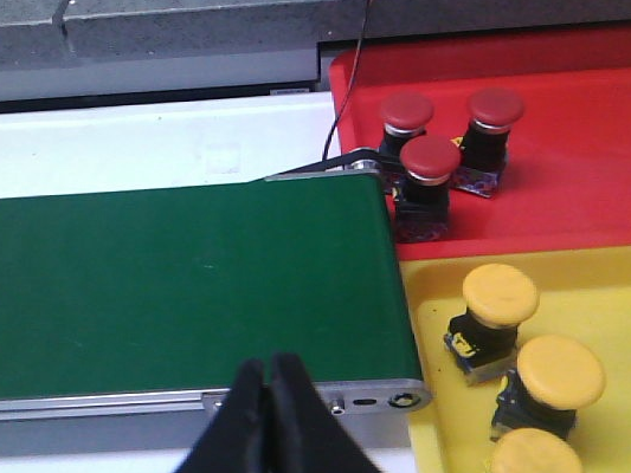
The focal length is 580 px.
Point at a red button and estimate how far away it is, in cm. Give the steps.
Pixel: (407, 110)
Edges: (380, 110), (432, 110)
Size in the image = 432 − 380 = 52 px
Real size ≈ 3.6 cm
Depth = focal length × real size / size in the image = 580 × 3.6 / 52 = 40.2 cm
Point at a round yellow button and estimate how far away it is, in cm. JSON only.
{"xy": [536, 470], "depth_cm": 24.9}
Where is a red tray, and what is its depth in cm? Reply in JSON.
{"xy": [571, 193], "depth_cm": 44.7}
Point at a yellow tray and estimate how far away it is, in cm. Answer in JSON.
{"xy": [592, 290], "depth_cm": 39.0}
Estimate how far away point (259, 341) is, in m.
0.309
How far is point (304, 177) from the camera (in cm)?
38.6
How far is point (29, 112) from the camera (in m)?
0.581
